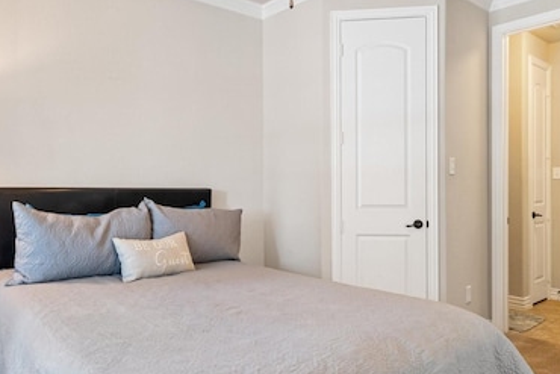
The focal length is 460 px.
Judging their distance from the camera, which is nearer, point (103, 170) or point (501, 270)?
point (103, 170)

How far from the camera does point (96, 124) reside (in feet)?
9.25

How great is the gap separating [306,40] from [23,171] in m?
2.22

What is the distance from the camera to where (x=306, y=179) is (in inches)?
140

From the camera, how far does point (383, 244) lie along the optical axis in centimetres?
344

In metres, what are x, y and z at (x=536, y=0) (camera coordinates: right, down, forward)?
(1.86, -1.38, 3.70)

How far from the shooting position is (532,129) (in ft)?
15.5

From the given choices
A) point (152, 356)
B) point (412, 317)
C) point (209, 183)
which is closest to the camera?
point (152, 356)

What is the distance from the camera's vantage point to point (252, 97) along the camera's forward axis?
3.78 metres

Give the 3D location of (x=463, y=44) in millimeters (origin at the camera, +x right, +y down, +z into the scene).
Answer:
(1339, -1061, 3646)

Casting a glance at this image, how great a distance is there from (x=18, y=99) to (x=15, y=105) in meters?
0.04

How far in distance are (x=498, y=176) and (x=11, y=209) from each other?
3.53 metres

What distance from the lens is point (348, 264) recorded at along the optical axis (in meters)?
3.42

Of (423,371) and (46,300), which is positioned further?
(46,300)

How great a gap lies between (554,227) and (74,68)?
15.7 feet

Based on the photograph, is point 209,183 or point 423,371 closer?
point 423,371

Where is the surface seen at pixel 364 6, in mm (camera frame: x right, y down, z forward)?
(581, -1299, 3423)

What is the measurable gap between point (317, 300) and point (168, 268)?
837mm

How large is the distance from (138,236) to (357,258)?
1672 mm

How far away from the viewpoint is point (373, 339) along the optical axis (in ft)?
4.80

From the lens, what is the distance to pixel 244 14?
12.2ft

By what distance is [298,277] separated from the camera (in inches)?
95.0

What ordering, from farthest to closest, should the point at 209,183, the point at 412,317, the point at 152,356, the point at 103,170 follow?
the point at 209,183 > the point at 103,170 > the point at 412,317 > the point at 152,356
